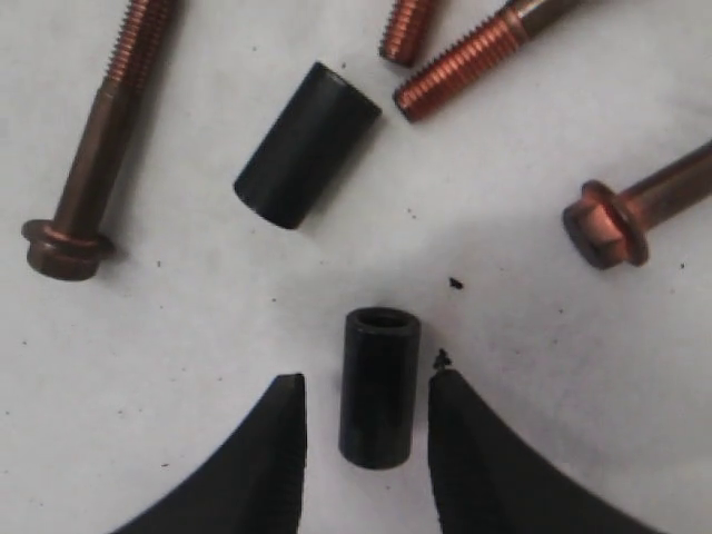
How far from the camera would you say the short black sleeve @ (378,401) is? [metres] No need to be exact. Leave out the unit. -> 0.13
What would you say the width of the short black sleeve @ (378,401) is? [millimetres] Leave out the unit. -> 17
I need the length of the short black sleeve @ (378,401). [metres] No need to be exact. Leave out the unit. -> 0.04
